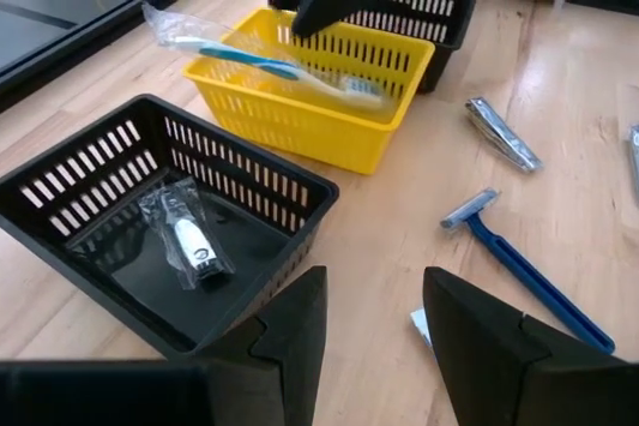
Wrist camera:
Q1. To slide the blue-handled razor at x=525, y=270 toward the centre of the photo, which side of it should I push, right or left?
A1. right

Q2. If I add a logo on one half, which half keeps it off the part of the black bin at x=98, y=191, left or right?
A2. right

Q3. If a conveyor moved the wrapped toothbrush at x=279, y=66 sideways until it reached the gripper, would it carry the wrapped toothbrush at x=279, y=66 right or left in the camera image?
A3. right

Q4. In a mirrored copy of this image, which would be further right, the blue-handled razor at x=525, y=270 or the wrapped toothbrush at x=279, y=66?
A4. the wrapped toothbrush

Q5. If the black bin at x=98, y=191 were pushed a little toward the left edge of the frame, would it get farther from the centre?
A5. yes

